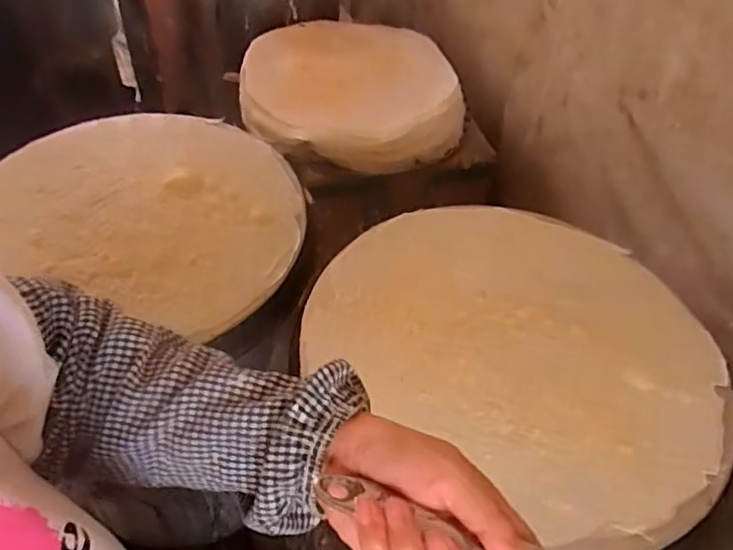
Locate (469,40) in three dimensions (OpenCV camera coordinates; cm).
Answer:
(22.2, -50.8, 138.1)

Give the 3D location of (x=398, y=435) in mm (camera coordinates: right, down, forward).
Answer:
(16, 84, 335)

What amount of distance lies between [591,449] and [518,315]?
142 mm

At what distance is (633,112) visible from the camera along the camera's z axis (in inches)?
35.61

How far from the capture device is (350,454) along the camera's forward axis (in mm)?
333

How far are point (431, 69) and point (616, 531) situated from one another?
89.1 centimetres

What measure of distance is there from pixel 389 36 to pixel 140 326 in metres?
1.02

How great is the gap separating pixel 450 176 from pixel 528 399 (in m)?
0.64

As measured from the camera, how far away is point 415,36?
126.1 cm

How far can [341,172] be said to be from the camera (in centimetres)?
106.8

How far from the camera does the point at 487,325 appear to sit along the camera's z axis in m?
0.62

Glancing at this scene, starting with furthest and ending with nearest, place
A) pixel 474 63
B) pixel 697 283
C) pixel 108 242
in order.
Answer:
pixel 474 63 > pixel 697 283 > pixel 108 242

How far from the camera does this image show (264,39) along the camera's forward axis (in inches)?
48.63

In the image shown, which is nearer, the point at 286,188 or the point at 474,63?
the point at 286,188

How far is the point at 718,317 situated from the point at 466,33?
2.684 ft

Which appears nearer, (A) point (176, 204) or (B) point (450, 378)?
(B) point (450, 378)

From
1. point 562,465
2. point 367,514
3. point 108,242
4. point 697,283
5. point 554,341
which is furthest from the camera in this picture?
point 697,283

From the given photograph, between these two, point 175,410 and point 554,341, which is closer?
point 175,410

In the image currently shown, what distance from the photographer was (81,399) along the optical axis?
1.197ft

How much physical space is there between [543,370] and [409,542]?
0.32 m

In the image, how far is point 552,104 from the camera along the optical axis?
3.599 feet

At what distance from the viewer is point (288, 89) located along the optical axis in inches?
44.54

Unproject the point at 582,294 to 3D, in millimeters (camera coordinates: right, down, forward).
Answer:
(217, 20, 654)
